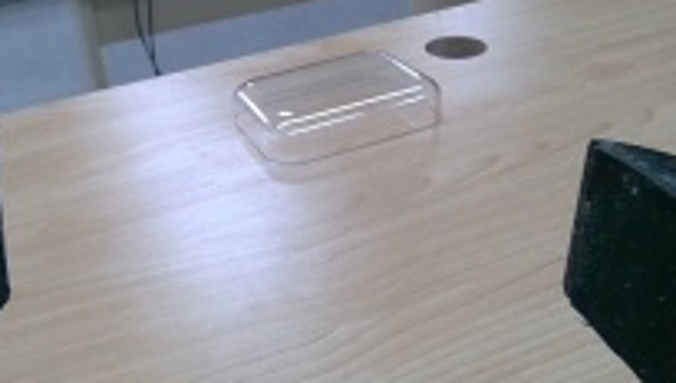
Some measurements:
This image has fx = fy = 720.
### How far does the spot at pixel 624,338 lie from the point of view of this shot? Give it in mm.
It's roughly 99mm from the lens.

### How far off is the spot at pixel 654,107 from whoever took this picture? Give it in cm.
52.3cm or so.

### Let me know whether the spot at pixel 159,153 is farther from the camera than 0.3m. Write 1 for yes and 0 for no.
1

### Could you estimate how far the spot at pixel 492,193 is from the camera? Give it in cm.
44.6cm, roughly.

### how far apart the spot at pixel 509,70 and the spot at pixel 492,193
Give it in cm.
Roughly 17.3cm in a straight line.

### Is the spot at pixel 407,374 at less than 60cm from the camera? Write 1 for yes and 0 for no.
1

